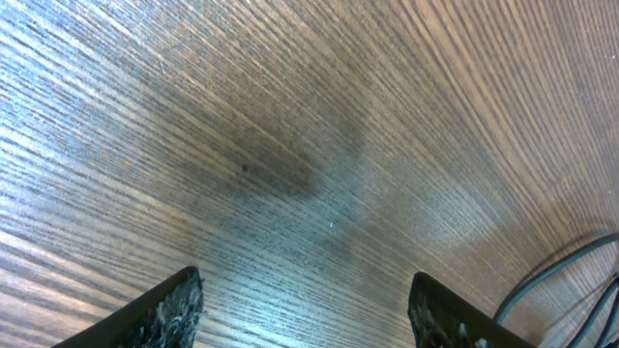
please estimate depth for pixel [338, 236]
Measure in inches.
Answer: 4.9
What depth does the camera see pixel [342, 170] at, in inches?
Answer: 4.4
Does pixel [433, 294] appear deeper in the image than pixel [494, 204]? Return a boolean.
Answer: False
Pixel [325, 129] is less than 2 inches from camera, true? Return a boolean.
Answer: False
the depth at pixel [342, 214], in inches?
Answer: 4.7
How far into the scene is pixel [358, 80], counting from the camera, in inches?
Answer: 4.0
